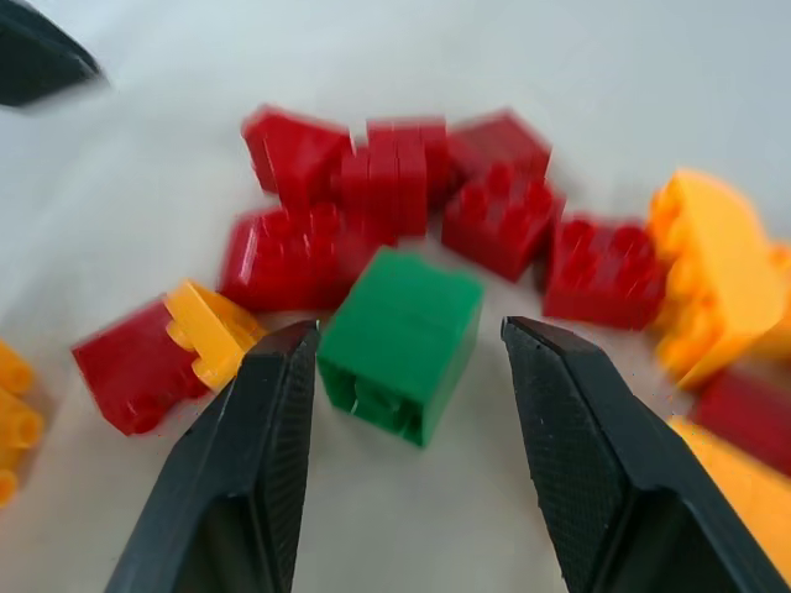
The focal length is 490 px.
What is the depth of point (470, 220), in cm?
15.1
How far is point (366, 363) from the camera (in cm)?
11.1
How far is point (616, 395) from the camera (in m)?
0.07
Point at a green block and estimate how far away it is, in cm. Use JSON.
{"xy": [402, 341], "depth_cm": 11.4}
